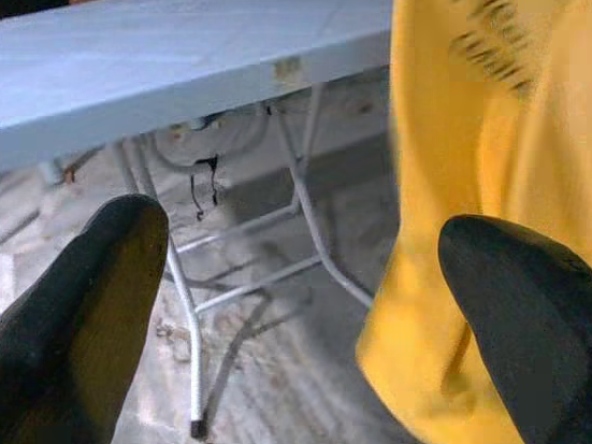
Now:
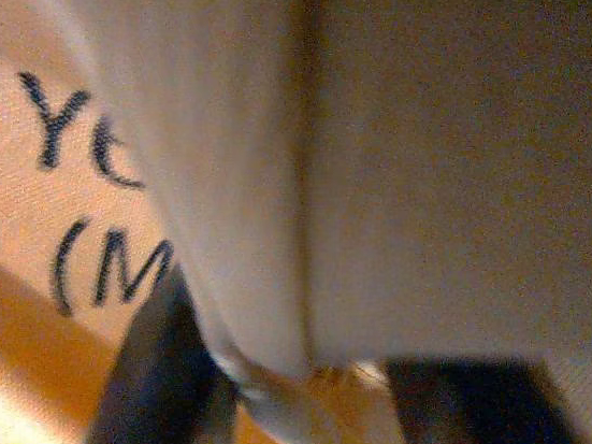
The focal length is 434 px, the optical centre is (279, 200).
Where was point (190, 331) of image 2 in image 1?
on the gripper
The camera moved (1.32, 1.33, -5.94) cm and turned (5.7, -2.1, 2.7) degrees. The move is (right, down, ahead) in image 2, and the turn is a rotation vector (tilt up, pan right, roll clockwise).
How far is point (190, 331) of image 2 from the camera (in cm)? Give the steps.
Match in image 1: it moves with the camera, so can't triangulate
Estimated depth ≈ 6.5 cm
